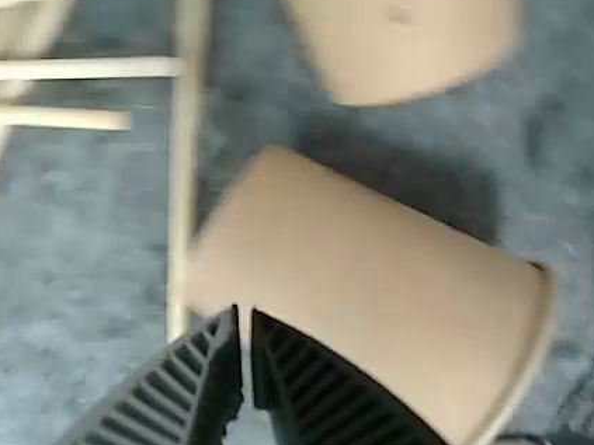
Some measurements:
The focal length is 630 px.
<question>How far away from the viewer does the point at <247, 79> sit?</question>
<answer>~8.1 inches</answer>
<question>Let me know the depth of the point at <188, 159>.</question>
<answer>~8.3 inches</answer>
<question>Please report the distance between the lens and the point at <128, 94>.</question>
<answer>~8.3 inches</answer>
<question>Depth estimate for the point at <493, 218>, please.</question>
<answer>~8.1 inches</answer>
